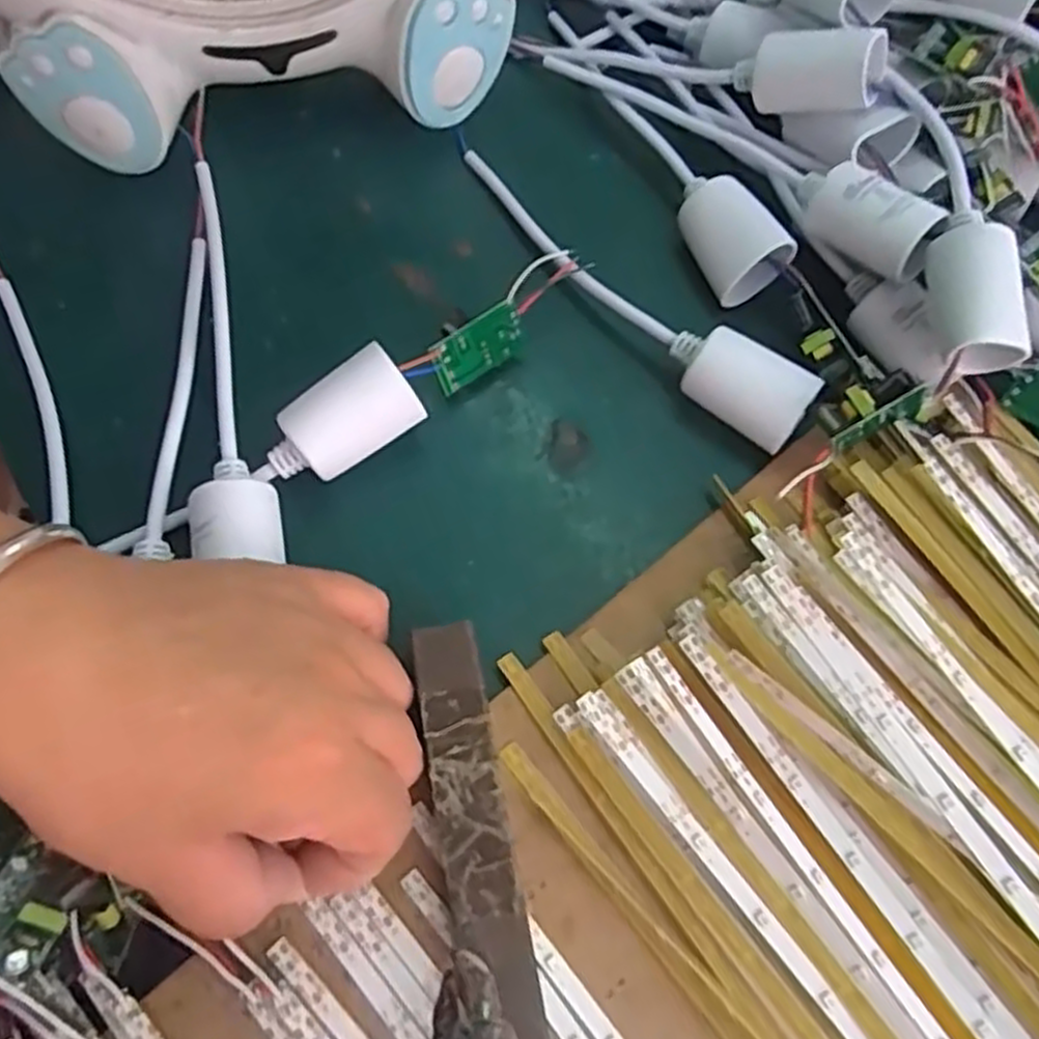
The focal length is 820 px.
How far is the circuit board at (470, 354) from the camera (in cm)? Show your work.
Endpoints: (435, 375), (520, 322)
Actual size ≈ 3.7 cm
Size in pixels = √((520 - 435)² + (375 - 322)²) = 100 px
Depth = focal length × actual size / size in pixels = 820 × 3.7 / 100 = 30.3 cm
